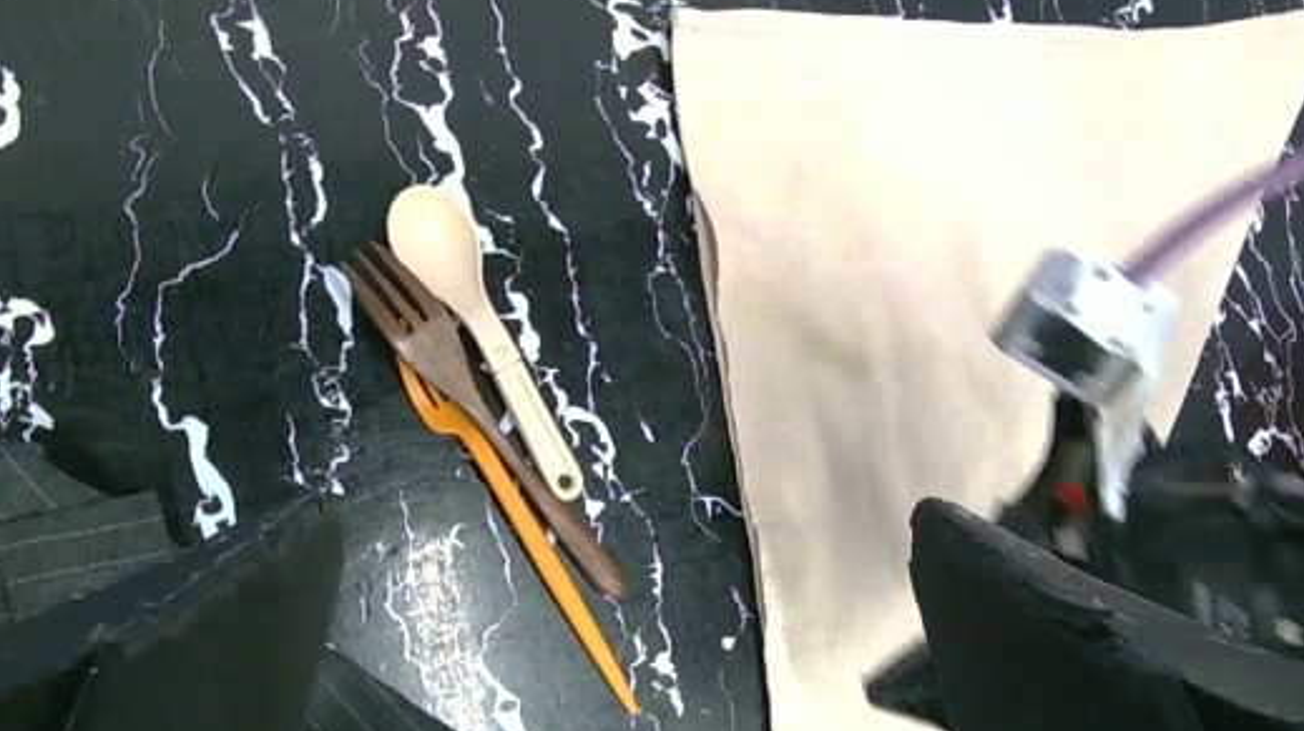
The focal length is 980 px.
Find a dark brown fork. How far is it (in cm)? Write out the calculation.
Pixel: (408, 317)
Edge pixels: (360, 251), (624, 590)
Apparent size = sqrt((624 - 360)**2 + (590 - 251)**2) = 430 px
Physical size ~ 16.4 cm
Depth = focal length * physical size / apparent size = 980 * 16.4 / 430 = 37.4 cm
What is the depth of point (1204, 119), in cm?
58.5
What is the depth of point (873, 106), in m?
0.479
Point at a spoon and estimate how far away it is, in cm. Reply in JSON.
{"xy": [430, 232], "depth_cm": 36.8}
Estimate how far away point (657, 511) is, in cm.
40.7
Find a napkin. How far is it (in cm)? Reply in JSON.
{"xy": [883, 167], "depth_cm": 47.6}
